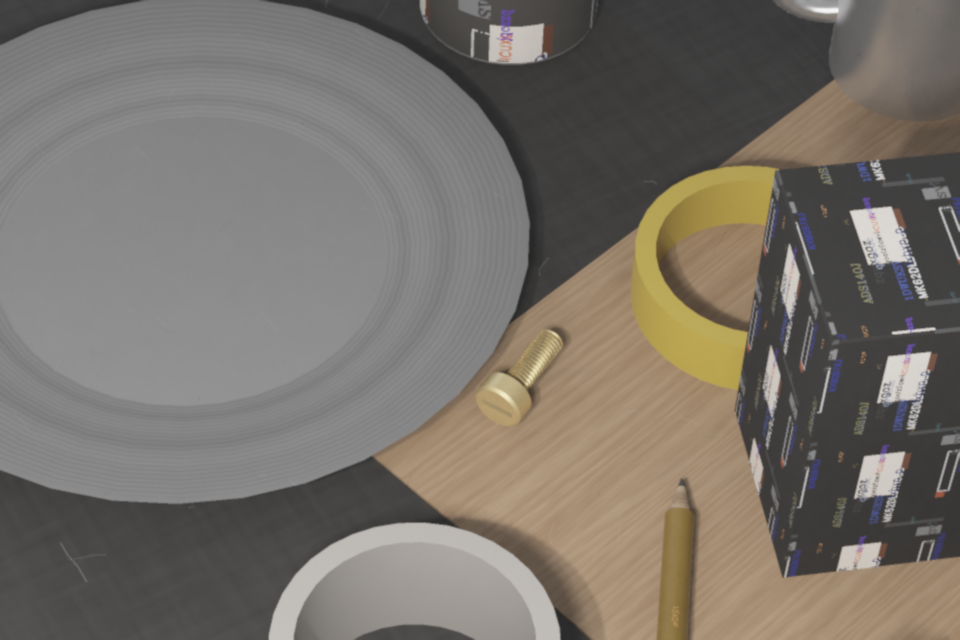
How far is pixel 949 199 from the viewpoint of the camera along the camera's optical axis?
783 millimetres

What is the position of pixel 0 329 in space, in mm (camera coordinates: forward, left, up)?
(895, 175, -3)

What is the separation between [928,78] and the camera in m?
0.967

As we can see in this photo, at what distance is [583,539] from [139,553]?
153 millimetres

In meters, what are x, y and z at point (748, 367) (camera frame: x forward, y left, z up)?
(0.857, -0.094, -0.017)

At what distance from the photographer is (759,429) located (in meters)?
0.850

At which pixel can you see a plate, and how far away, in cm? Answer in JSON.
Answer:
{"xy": [238, 248], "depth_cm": 92.6}

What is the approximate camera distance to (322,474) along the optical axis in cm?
84.0

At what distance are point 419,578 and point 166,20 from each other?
295 mm

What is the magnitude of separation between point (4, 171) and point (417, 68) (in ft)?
0.546

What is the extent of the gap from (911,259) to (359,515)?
0.216 m

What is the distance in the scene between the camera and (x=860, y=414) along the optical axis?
77.3 cm

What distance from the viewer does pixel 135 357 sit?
0.890 m

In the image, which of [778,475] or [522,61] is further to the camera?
[522,61]

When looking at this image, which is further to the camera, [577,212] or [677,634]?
[577,212]

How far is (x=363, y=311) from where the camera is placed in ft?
2.977

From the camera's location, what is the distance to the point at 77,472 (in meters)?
0.840

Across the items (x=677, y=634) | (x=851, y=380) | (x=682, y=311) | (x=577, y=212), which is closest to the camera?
(x=851, y=380)
